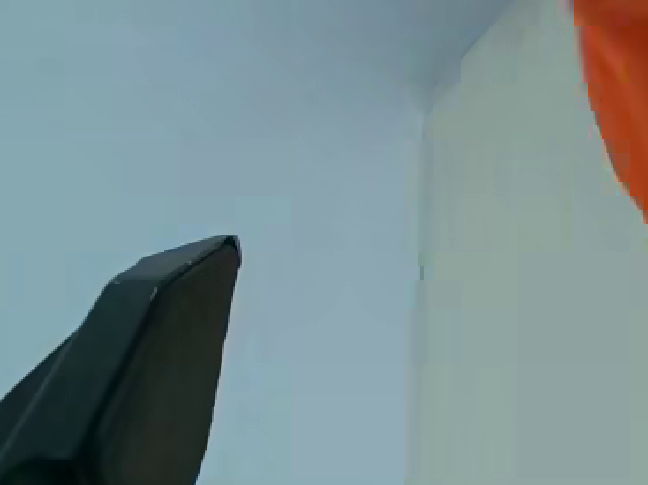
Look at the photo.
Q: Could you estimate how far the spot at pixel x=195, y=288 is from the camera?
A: I'd say 3.5 in.
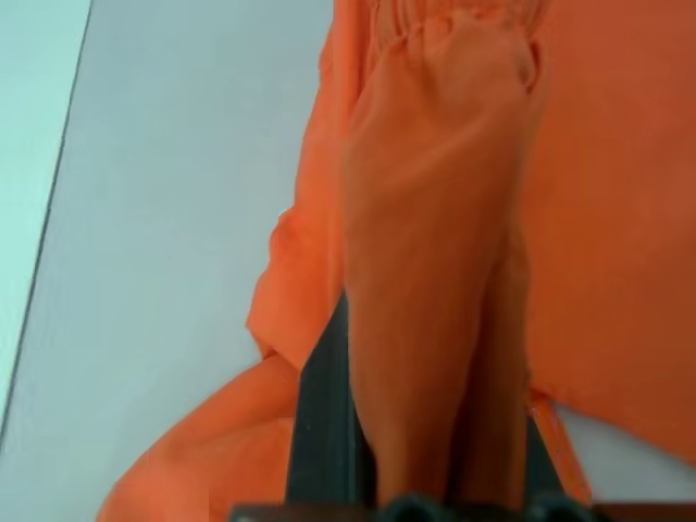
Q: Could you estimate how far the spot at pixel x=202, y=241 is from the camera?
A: I'd say 9.1 in.
